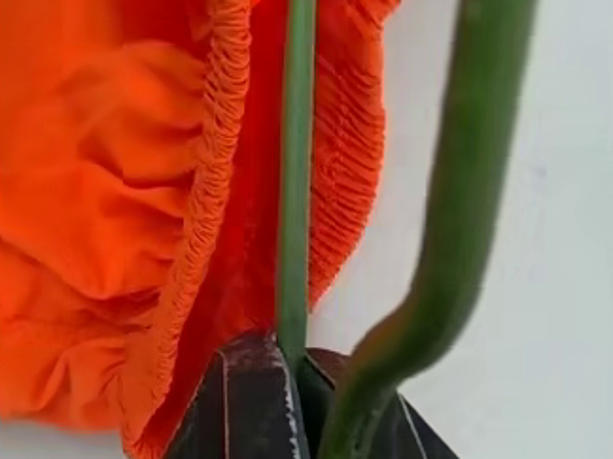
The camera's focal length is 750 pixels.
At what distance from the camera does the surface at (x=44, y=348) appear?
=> Depth: 14.2 centimetres.
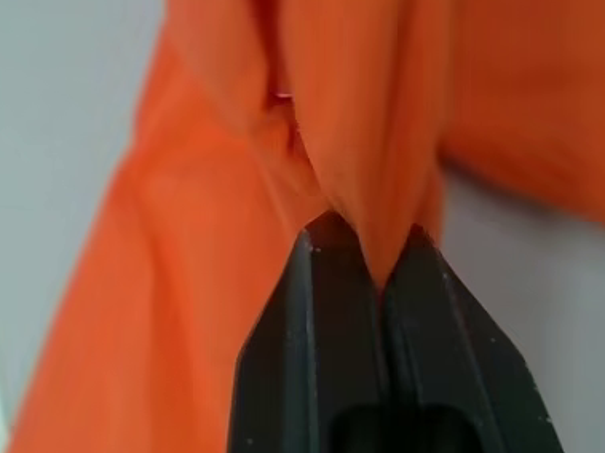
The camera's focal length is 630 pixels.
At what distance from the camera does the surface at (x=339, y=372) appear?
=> Depth: 6.5 centimetres.
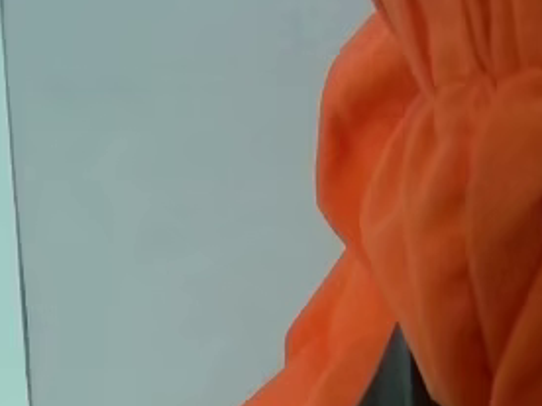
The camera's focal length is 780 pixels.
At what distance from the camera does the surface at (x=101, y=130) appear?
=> Depth: 34.6 centimetres.
